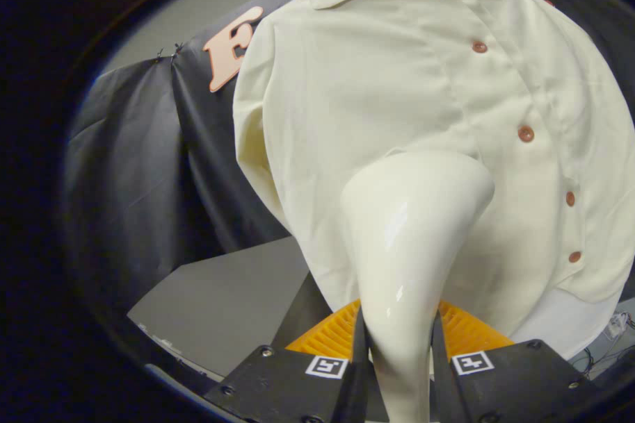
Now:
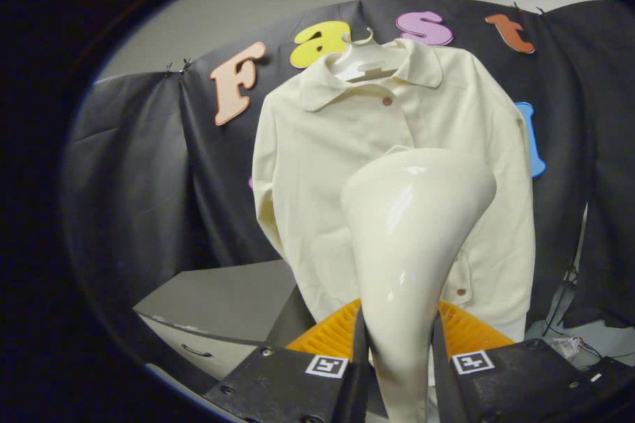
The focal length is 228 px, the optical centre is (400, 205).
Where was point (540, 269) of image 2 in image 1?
hidden
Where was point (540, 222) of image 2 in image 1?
hidden
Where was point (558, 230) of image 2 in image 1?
hidden
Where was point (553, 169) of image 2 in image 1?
hidden
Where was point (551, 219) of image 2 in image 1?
hidden
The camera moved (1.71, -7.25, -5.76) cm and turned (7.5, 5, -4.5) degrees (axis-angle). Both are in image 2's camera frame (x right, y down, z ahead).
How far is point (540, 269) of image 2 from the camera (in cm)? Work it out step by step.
Same point in image 1: hidden, so can't triangulate
Estimated depth ≈ 77.1 cm
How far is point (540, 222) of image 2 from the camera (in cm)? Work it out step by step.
Same point in image 1: hidden, so can't triangulate
Estimated depth ≈ 69.9 cm
